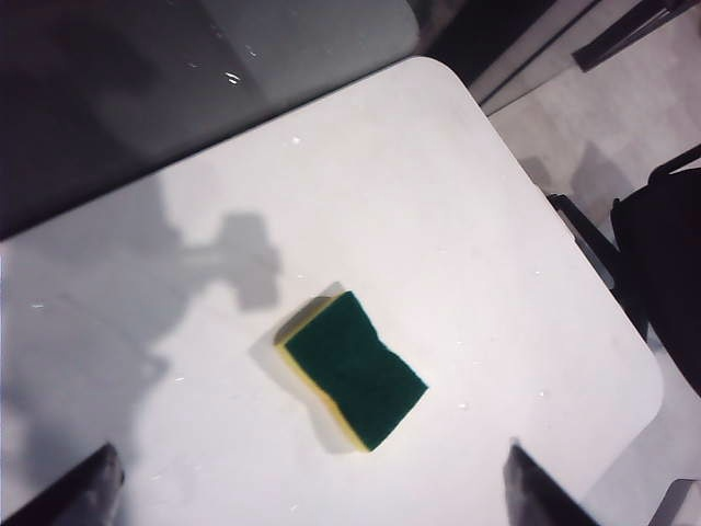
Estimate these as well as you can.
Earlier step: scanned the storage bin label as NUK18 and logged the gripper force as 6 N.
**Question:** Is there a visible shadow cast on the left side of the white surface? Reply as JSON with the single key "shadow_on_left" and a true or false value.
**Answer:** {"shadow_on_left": true}

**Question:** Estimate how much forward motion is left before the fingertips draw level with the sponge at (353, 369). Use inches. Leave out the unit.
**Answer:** 9.0

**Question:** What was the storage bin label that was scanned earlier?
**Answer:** The storage bin label was NUK18.

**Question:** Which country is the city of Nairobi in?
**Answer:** Nairobi is in Kenya.

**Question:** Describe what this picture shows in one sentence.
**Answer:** A green and yellow sponge lies on a white table, with a dark panel along one side and part of a black chair to the right.

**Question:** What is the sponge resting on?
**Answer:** On the white table.

